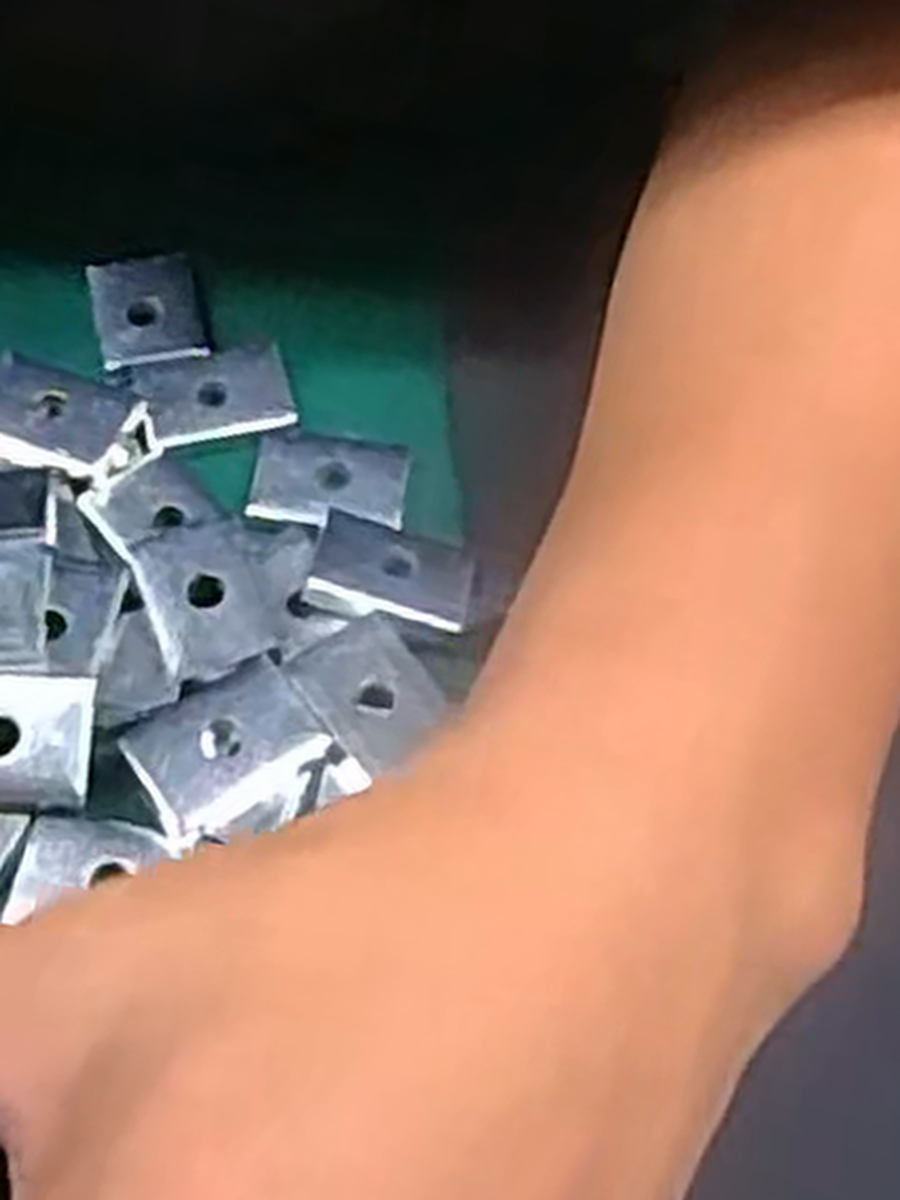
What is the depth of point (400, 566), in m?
0.271
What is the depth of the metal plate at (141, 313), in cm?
31.0
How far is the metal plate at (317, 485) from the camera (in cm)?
28.8
